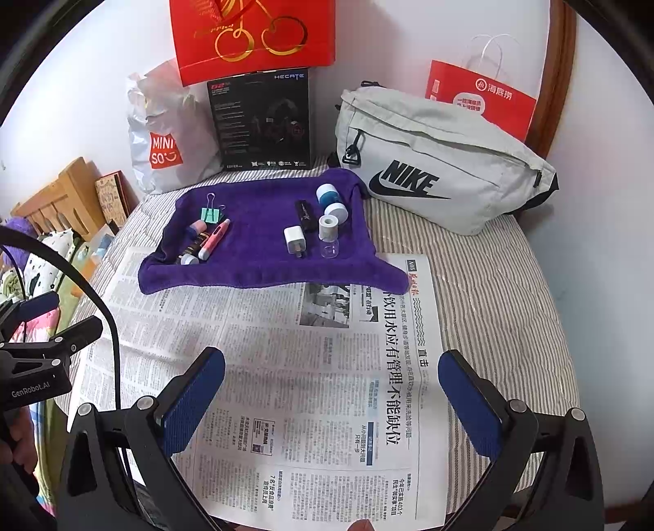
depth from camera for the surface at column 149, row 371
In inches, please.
Approximately 9.6 inches.
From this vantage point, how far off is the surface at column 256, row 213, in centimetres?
I'd say 42.2 centimetres.
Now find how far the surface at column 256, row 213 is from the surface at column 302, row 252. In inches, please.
approx 5.2 inches
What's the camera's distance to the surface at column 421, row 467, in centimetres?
19.8 centimetres, roughly.
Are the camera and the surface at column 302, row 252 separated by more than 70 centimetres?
No.
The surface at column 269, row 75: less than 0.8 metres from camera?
Yes.
